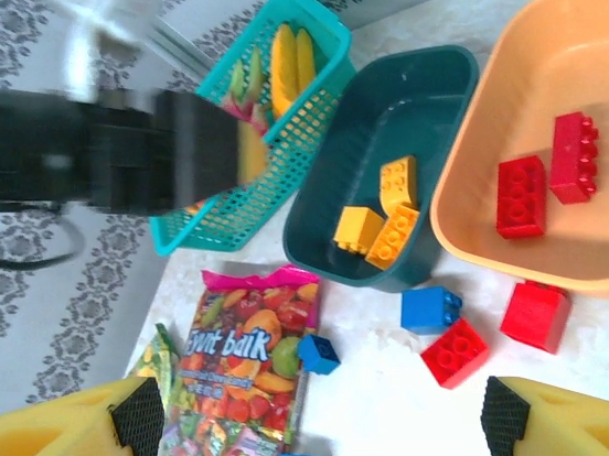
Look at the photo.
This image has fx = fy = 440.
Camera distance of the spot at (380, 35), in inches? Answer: about 23.4 inches
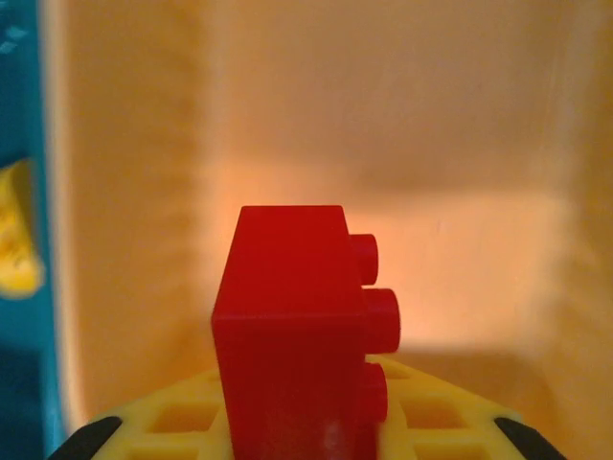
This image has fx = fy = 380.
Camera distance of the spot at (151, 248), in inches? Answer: about 5.6 inches
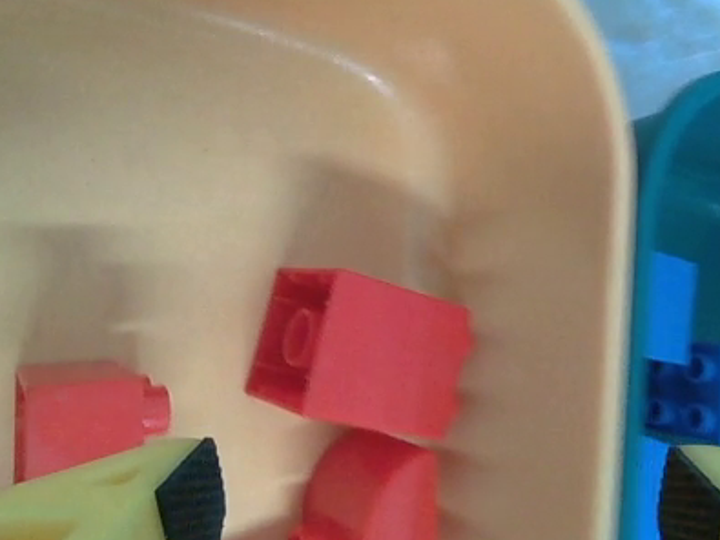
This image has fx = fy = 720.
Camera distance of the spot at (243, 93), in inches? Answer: about 6.9 inches
